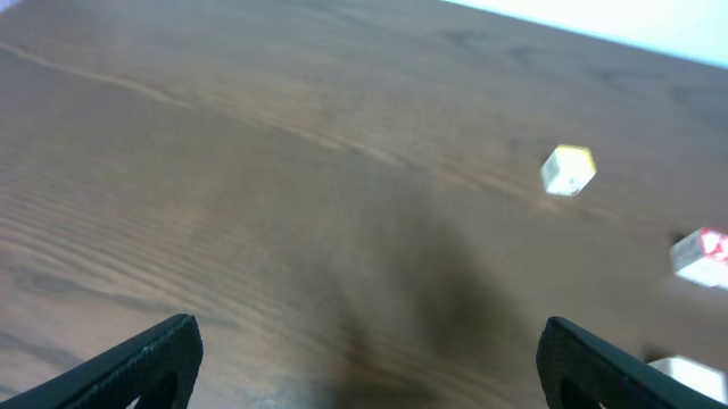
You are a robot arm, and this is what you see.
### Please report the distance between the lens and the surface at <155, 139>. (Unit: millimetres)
339 millimetres

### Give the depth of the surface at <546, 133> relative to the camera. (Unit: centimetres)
39.2 centimetres

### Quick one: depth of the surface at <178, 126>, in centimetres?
35.0 centimetres

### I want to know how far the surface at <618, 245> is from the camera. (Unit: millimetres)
317 millimetres

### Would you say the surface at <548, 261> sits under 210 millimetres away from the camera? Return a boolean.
False

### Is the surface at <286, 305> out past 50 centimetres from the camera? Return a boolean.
False

